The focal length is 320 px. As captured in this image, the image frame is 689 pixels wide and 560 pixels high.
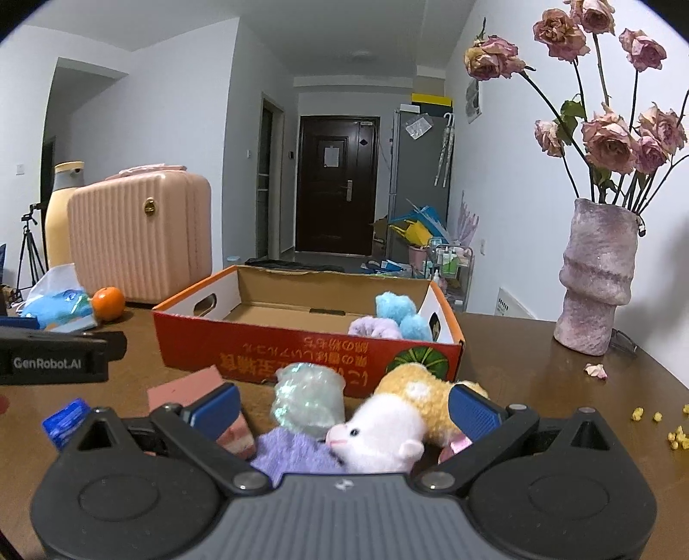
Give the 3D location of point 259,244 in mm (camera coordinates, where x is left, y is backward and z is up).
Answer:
(1049, -3740, 809)

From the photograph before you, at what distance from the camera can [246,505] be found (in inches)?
1.88

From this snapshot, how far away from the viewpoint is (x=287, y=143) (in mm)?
3932

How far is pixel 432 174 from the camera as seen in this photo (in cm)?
269.8

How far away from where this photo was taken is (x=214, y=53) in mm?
2029

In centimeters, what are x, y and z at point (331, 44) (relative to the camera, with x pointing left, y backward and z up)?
(15.4, -266.2, 297.3)

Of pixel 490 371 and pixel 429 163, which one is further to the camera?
pixel 429 163

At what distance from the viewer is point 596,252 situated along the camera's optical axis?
14.28 inches

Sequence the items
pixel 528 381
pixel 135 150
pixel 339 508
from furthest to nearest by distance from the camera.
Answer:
pixel 135 150 > pixel 528 381 > pixel 339 508

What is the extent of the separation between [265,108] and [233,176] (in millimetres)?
1332

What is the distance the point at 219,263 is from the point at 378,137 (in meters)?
2.983

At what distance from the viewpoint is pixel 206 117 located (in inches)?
89.43

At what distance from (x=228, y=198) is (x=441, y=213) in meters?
1.970

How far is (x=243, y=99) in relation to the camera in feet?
8.199

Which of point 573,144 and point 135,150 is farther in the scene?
point 135,150

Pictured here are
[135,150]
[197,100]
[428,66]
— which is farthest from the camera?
[428,66]

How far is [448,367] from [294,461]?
165 millimetres

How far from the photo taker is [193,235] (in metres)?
0.505

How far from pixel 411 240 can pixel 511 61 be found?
235.5 centimetres

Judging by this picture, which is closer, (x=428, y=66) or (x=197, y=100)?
(x=197, y=100)

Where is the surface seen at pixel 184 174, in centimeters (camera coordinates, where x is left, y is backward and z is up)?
(27.6, -46.2, 23.3)

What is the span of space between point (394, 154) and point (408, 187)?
0.344m

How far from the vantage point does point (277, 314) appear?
510mm
